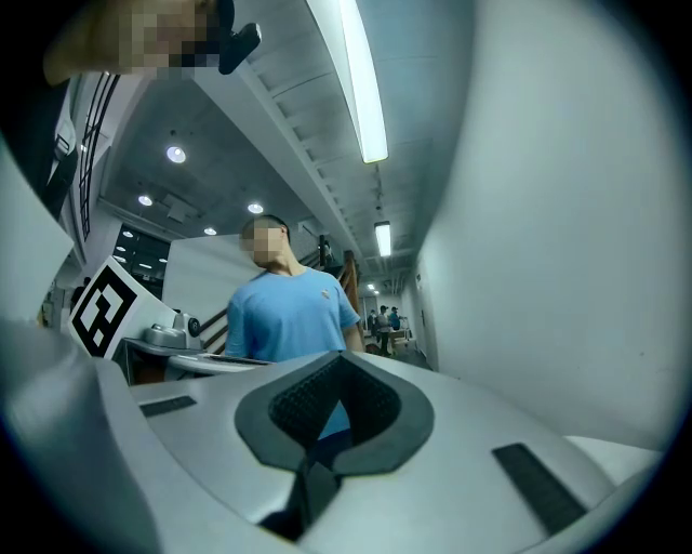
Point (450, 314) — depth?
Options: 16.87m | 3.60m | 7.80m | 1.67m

1.67m

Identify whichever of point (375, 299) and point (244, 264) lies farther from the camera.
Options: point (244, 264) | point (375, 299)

point (375, 299)

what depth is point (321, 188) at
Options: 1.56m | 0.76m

1.56m

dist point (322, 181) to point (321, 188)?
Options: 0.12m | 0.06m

0.12m

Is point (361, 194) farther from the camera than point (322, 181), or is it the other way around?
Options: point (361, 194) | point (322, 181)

point (361, 194)

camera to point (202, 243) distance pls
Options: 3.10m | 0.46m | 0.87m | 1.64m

1.64m

